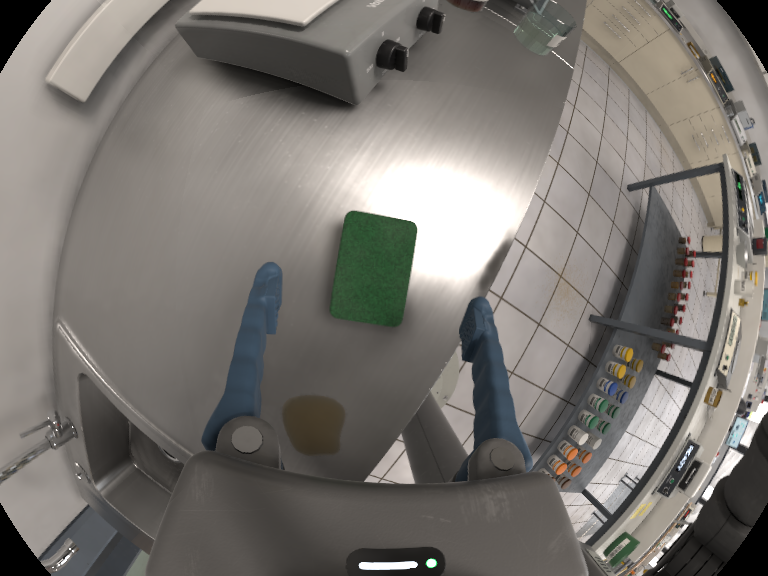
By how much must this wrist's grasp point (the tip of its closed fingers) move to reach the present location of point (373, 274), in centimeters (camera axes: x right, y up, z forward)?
(-0.3, 1.9, 4.8)

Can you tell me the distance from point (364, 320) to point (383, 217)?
0.090 meters

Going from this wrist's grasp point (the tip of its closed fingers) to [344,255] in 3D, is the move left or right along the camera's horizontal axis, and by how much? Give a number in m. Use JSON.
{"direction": "left", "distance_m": 0.028}

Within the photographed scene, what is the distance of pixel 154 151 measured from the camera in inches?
8.58

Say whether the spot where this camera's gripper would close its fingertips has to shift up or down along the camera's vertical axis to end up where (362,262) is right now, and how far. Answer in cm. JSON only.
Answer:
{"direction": "up", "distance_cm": 2.9}

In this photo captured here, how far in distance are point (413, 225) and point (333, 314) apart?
10.3 centimetres

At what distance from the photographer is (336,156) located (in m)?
0.244

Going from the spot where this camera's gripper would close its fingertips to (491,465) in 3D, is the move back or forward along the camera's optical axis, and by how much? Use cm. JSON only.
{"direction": "back", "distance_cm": 11.3}

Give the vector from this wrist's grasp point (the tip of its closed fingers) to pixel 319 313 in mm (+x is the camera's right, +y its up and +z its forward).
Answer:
(-58, -17, 78)

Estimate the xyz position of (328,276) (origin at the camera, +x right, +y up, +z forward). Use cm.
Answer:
(-5.4, 1.1, 25.3)

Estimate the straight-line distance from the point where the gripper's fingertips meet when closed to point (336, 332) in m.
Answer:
0.098

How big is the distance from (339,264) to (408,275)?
0.196ft

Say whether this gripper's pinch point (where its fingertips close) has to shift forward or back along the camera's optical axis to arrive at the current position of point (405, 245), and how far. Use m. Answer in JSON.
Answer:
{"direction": "forward", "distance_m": 0.049}

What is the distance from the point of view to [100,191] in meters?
0.209

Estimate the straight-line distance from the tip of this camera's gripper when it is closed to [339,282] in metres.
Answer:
0.057

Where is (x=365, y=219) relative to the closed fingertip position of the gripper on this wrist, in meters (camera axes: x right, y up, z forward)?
(-0.010, 0.066, 0.044)

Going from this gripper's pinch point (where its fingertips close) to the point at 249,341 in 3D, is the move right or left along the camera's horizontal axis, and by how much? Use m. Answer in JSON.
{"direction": "left", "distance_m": 0.049}

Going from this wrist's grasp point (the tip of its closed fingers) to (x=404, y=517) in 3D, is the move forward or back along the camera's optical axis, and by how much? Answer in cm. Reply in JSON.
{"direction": "back", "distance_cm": 13.6}

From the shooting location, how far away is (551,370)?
1.293m

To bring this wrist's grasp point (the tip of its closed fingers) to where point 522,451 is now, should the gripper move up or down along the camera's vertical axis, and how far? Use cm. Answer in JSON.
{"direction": "down", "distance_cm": 4.9}
